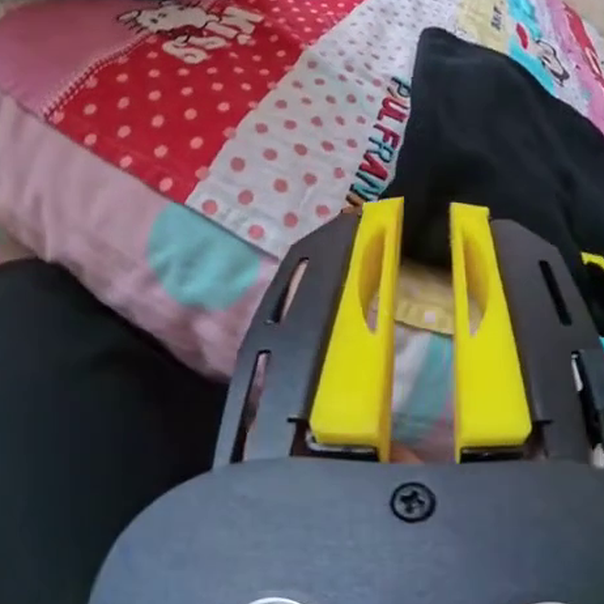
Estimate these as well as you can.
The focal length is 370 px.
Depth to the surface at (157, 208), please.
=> 19.4 cm.
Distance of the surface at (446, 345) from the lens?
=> 21.3 cm.
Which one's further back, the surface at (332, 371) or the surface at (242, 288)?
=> The surface at (242, 288).
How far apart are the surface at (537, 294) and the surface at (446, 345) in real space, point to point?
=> 14.2 cm.
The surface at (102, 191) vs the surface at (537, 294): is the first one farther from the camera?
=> Yes.
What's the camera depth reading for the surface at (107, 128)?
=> 19.2 cm.
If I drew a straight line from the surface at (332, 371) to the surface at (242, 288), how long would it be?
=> 12.7 cm.
